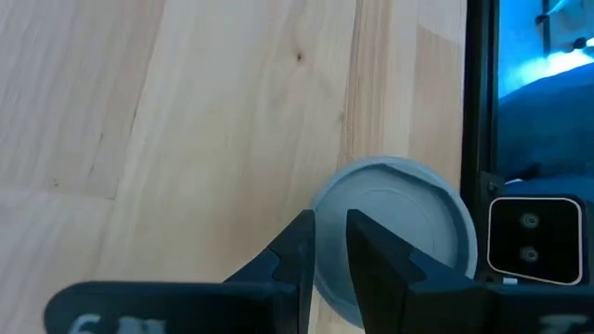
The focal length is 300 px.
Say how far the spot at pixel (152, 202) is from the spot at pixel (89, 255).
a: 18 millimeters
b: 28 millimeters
b: 28 millimeters
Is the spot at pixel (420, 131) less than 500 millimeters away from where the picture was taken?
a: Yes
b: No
a: Yes
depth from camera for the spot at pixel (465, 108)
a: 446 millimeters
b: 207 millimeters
b: 207 millimeters
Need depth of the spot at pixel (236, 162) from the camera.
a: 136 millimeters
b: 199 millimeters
a: 136 millimeters
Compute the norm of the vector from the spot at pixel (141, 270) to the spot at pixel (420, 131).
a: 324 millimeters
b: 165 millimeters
b: 165 millimeters
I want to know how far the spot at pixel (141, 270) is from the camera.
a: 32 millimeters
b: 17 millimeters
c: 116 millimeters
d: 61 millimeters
c: 116 millimeters
